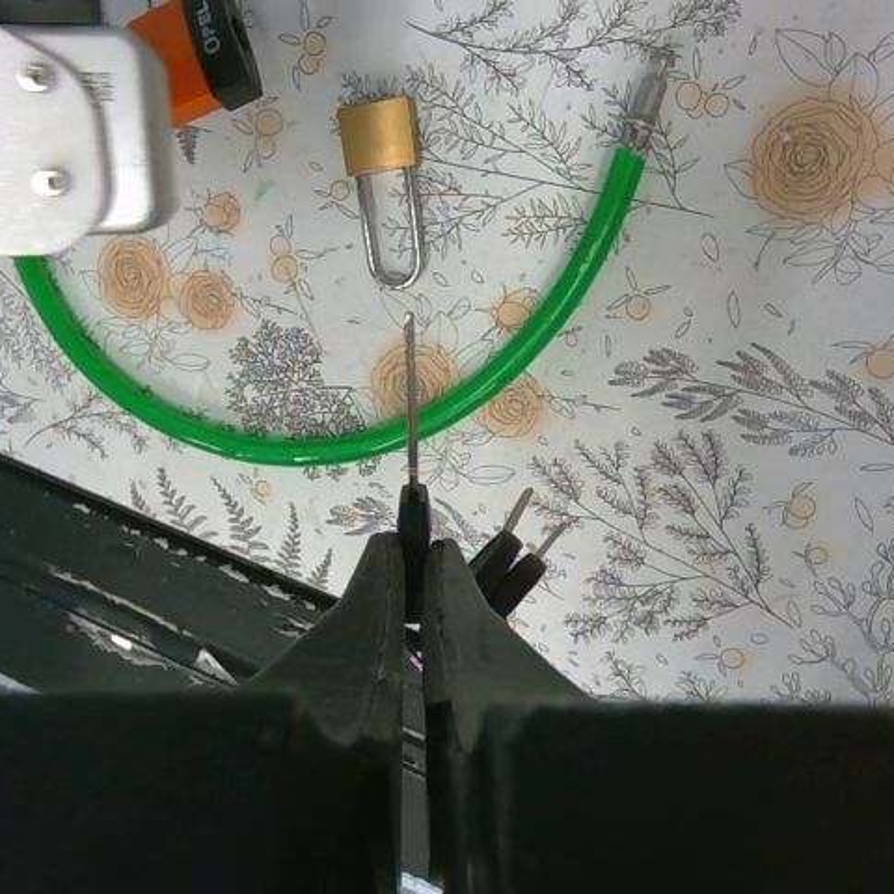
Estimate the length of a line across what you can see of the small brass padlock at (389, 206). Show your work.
Physical size ~ 7.2 cm
Edge pixels: (375, 104), (401, 288)
Size in the image = sqrt((401 - 375)**2 + (288 - 104)**2) = 186 px
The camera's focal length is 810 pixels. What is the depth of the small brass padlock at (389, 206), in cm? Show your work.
Depth = focal length * physical size / size in the image = 810 * 7.2 / 186 = 31.4 cm
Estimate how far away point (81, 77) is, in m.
0.161
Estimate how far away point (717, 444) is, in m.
0.314
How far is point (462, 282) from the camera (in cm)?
33.0
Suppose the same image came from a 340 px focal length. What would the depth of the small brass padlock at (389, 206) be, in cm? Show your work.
Depth = focal length * physical size / size in the image = 340 * 7.2 / 186 = 13.2 cm
